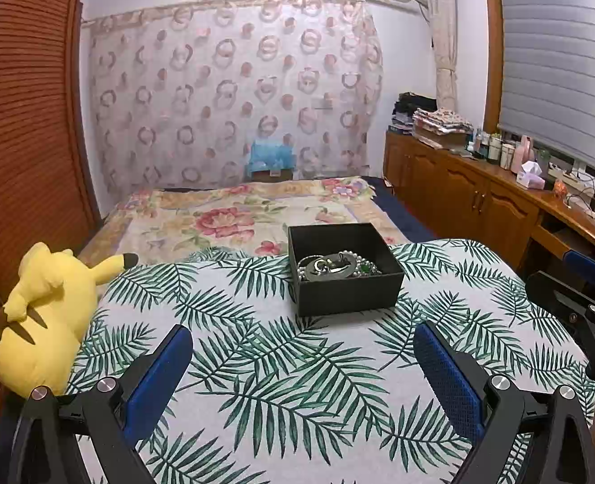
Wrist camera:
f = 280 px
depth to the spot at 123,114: 64.2 inches
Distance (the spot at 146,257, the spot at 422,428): 37.7 inches
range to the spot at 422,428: 7.7 inches
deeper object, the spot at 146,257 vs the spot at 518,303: the spot at 146,257
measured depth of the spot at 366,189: 57.5 inches
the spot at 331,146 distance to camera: 83.1 inches
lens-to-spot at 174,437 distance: 7.3 inches
